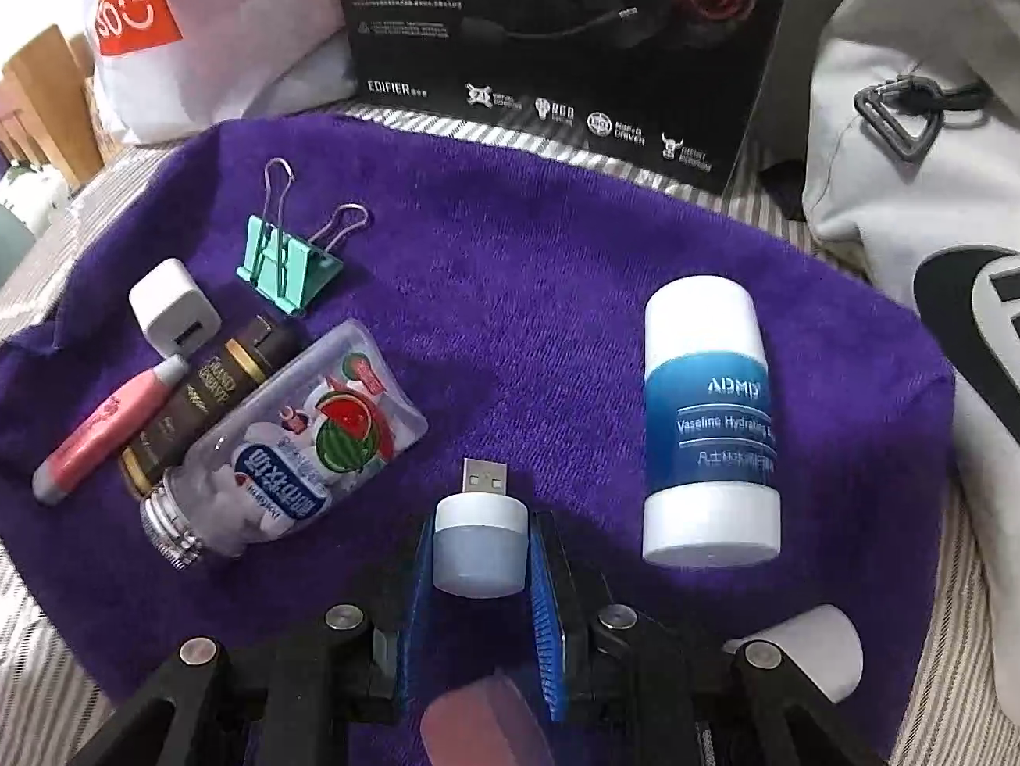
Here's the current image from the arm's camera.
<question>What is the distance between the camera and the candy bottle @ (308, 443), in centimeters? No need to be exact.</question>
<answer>Somewhere near 11 centimeters.</answer>
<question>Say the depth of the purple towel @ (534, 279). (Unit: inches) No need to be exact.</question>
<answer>About 6 inches from the camera.</answer>
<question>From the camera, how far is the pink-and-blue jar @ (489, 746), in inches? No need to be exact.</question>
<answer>About 3 inches from the camera.</answer>
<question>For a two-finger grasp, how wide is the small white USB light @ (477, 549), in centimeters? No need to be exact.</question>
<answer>2 centimeters wide.</answer>
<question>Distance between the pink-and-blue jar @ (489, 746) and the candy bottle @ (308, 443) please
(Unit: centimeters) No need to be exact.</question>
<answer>Roughly 8 centimeters in a straight line.</answer>
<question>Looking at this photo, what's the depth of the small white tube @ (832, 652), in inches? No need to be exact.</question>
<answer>3 inches, roughly.</answer>
